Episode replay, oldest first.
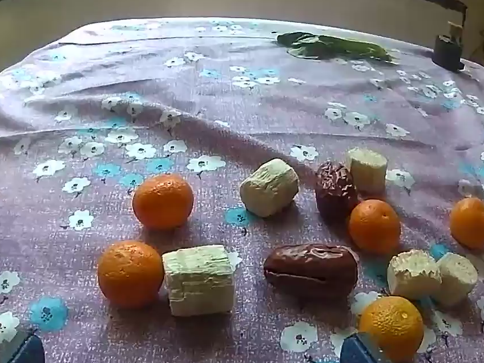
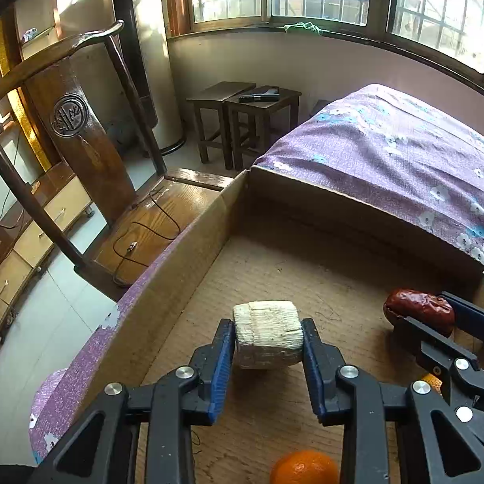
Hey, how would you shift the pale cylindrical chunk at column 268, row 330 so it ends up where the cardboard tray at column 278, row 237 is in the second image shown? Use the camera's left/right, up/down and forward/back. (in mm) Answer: right by 7 mm, up by 49 mm and forward by 72 mm
